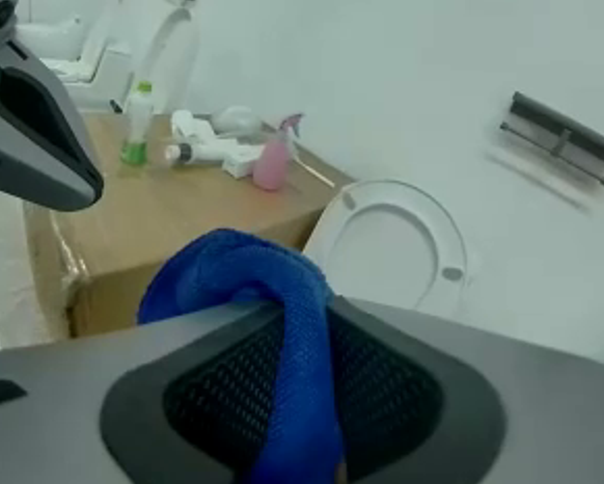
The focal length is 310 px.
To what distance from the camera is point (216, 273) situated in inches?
4.51

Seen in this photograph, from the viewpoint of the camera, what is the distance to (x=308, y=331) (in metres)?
0.10

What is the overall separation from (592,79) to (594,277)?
1.650 ft

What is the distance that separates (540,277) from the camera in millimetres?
742

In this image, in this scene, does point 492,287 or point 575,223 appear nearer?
point 575,223

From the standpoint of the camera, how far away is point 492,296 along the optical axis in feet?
2.76

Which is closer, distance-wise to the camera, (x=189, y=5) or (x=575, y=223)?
(x=575, y=223)

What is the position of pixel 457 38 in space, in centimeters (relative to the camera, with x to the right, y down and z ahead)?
(43.1, -52.9, 66.1)

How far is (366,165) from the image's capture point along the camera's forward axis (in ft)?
3.16

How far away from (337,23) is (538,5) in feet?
2.07

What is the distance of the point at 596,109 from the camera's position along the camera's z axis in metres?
0.52

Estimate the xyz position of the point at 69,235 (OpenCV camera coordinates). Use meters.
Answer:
(-0.378, 0.010, 0.456)

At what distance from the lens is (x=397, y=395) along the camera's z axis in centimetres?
8.0

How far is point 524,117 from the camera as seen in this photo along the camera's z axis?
63.7 cm

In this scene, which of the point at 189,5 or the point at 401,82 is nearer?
the point at 401,82

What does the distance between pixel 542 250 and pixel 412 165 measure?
1.430 feet

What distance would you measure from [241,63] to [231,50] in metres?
0.10

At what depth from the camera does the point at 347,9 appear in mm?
822

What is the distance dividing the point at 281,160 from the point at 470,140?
0.52 m

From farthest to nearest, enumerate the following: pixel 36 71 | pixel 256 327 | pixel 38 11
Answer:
pixel 38 11 > pixel 36 71 > pixel 256 327

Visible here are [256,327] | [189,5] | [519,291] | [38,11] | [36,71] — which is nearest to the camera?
[256,327]

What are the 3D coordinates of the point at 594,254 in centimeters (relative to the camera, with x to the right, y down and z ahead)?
(73.9, 8.3, 63.7)

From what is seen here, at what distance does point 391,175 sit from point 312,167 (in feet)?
0.84
